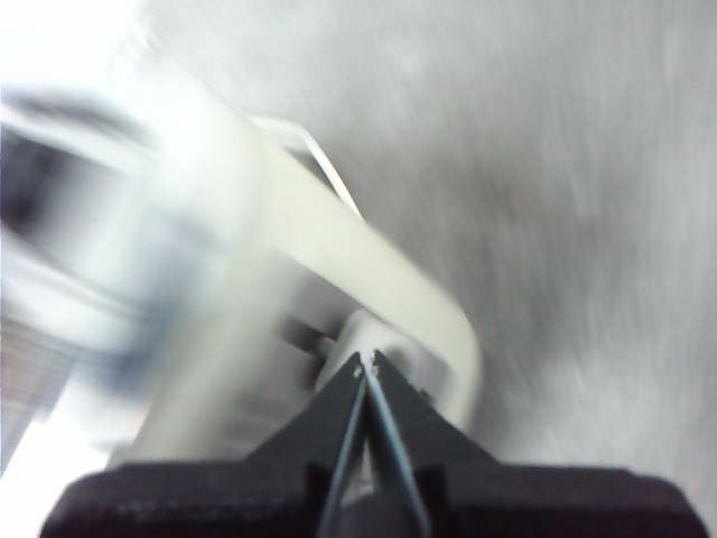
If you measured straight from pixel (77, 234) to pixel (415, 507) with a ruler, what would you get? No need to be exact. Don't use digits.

four inches

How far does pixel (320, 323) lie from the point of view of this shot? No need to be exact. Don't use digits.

six inches

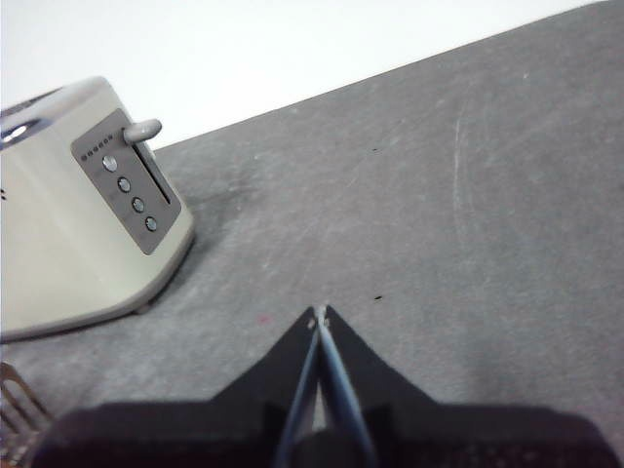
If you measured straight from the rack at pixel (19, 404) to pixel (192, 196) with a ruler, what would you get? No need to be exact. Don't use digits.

twelve inches

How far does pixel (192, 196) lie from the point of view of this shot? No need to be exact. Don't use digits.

twenty-three inches

